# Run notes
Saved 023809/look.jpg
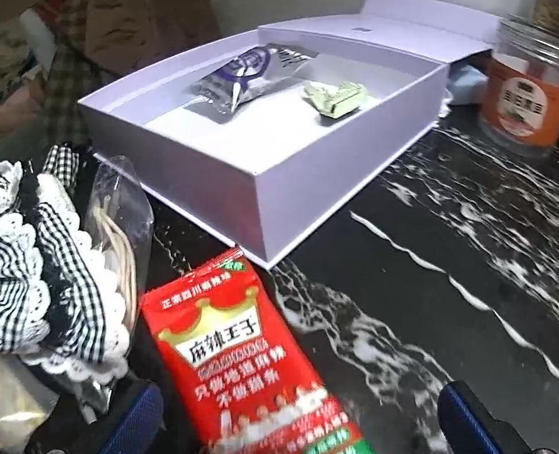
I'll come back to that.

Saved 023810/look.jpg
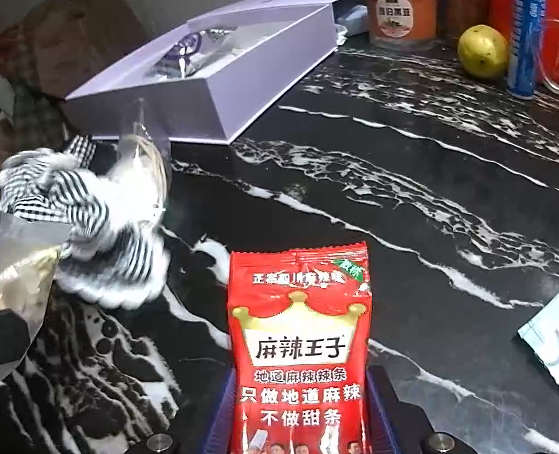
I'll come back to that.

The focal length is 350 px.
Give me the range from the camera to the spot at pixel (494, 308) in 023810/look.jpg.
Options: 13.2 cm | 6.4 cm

13.2 cm

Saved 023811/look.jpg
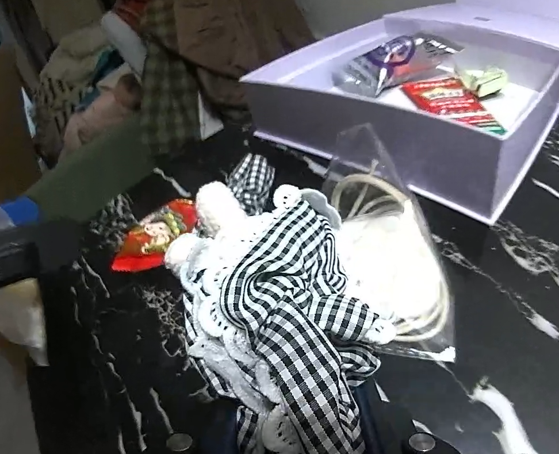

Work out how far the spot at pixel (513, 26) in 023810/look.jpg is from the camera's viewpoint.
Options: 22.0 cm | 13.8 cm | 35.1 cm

22.0 cm

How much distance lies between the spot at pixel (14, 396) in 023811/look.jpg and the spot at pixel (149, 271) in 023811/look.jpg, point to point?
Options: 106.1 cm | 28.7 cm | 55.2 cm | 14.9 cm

14.9 cm

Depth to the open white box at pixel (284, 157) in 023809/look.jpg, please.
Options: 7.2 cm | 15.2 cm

15.2 cm

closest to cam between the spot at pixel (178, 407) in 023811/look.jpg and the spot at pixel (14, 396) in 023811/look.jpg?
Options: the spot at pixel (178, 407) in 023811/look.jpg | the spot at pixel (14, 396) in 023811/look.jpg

the spot at pixel (178, 407) in 023811/look.jpg

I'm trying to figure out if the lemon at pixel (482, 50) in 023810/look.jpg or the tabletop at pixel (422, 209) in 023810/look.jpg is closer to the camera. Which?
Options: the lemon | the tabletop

the tabletop

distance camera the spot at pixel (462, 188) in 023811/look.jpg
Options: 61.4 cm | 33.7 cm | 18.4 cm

18.4 cm

